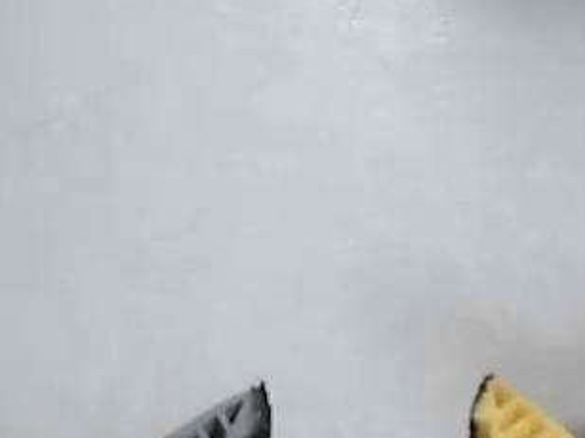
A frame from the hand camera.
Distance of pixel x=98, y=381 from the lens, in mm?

285 mm.

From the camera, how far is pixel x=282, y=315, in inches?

12.0 in.

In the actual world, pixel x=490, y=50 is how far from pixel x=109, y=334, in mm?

241 mm.

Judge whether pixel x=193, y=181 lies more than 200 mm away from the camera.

Yes.

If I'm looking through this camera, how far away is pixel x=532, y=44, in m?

0.430 m.

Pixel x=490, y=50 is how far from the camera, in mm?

428 mm.

